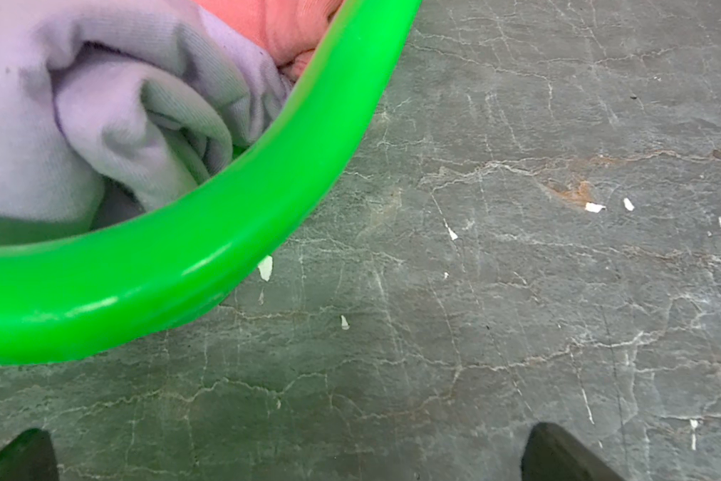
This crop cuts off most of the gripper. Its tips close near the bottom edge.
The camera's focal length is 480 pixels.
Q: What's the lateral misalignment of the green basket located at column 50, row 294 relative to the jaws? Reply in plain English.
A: Centering the tool tip on the green basket located at column 50, row 294 calls for a sideways translation of 1.2 in left.
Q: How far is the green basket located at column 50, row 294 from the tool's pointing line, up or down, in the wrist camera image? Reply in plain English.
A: The up/down move of the end effector in its own frame that lines it up with the green basket located at column 50, row 294 is 1.9 in up.
